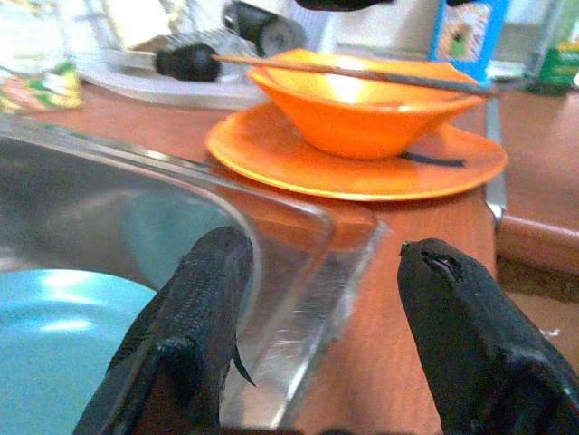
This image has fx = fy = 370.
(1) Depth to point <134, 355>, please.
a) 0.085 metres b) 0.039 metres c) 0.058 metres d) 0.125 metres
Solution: c
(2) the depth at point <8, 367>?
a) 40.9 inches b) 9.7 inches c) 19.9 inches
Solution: b
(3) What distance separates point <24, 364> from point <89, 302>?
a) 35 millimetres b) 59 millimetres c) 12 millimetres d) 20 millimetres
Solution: b
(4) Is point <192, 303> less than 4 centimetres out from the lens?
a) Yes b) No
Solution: b
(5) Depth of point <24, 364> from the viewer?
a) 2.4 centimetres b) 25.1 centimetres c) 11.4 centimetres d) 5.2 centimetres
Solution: b
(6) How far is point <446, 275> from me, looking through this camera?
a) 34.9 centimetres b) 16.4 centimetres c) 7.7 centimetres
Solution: c
